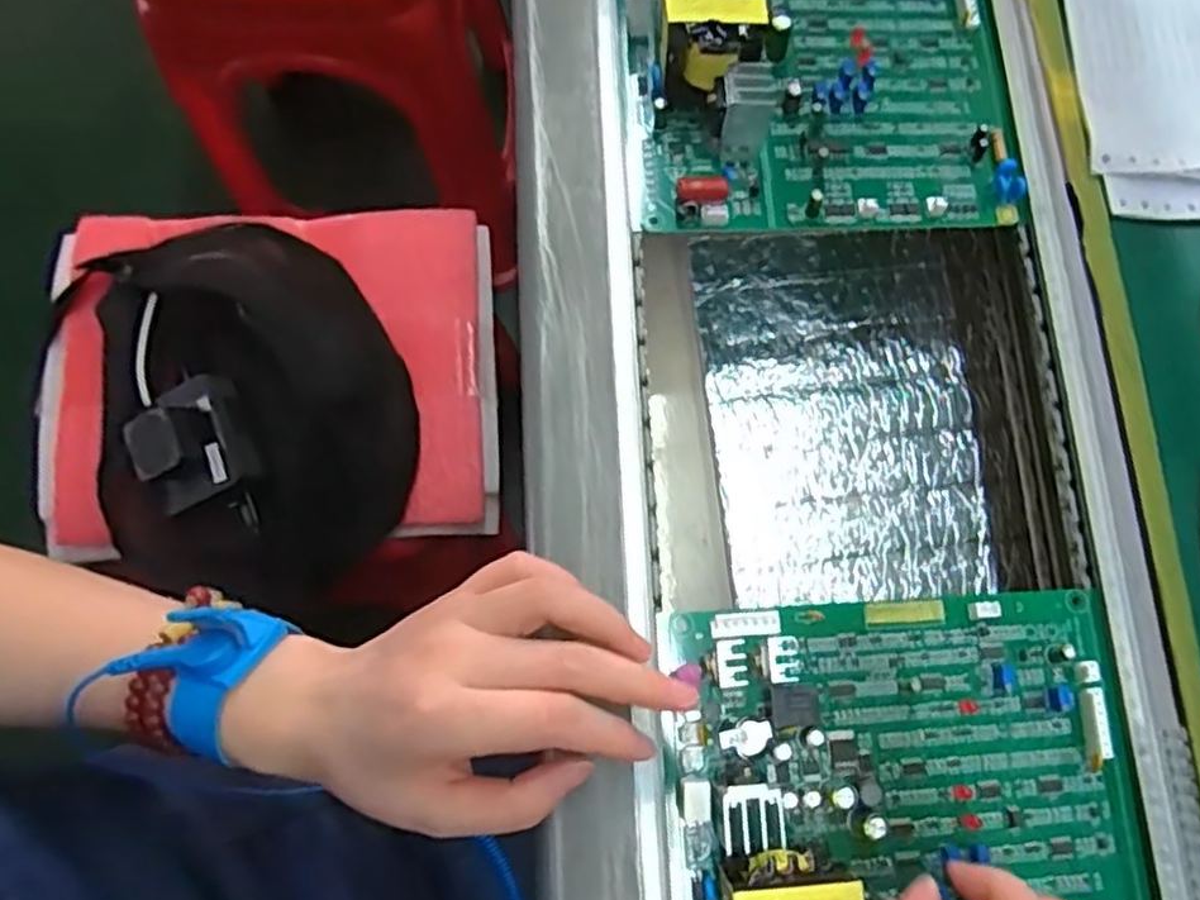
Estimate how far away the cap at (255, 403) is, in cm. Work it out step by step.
Opposite edges: (255, 223), (255, 607)
True size ≈ 27.2 cm
Size in pixels = 607 - 223 = 384 px
Focal length ≈ 820 px
Distance = focal length · true size / size in pixels = 820 · 27.2 / 384 = 58.1 cm
